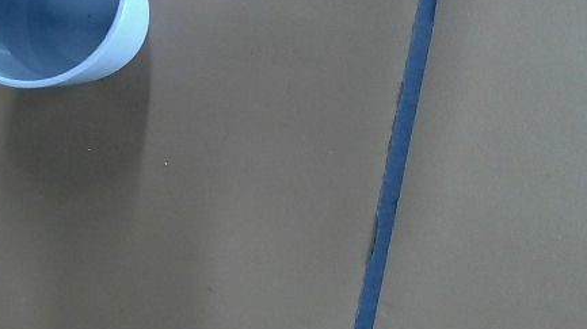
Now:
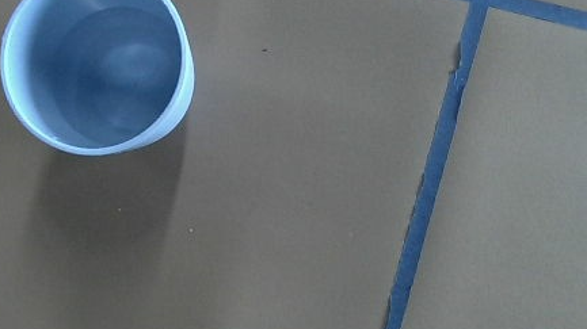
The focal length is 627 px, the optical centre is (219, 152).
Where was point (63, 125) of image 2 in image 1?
[10, 61]
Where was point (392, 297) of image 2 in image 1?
[379, 212]
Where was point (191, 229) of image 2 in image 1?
[166, 162]
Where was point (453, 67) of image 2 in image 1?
out of view
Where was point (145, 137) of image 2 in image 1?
[91, 62]
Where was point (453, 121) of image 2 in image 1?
[430, 22]
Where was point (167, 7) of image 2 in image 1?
out of view
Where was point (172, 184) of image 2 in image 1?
[142, 117]
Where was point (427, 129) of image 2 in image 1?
[404, 33]
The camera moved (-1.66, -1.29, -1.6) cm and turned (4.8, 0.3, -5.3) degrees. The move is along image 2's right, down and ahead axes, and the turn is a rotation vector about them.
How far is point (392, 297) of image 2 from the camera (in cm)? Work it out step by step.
Same point in image 1: (379, 212)
Lens distortion: small
Without the rotation = (379, 212) rotated by (-4.8, -0.3, 5.3) degrees = (369, 280)
Shift in x = 369 - 392 = -23 px
Pixels from centre = 369 - 219 = 150 px
Depth = (focal length * move right - pixels from centre * move ahead) / shift = (627 * (-1.66) - 150 * (-1.6)) / (-23) = (-1040.82 - (-240)) / (-23) = -800.82 / (-23) = 34.8 cm
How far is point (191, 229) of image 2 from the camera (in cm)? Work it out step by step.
Same point in image 1: (166, 162)
Lens distortion: small
Without the rotation = (166, 162) rotated by (-4.8, -0.3, 5.3) degrees = (159, 210)
Shift in x = 159 - 191 = -32 px
Pixels from centre = 159 - 219 = -60 px
Depth = (focal length * move right - pixels from centre * move ahead) / shift = (627 * (-1.66) - (-60) * (-1.6)) / (-32) = (-1040.82 - 96) / (-32) = -1136.82 / (-32) = 35.5 cm
